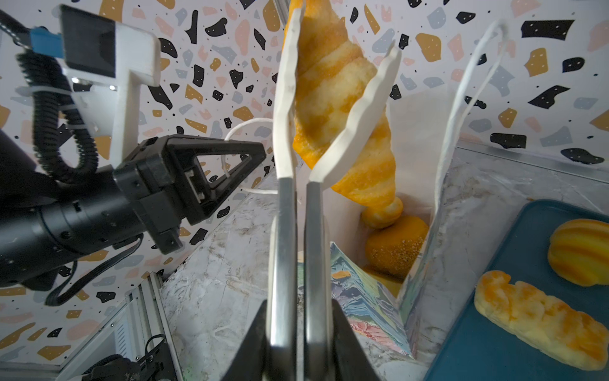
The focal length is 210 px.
**whats the distance gripper tips -> the dark-blue tray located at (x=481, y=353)**
0.336 metres.

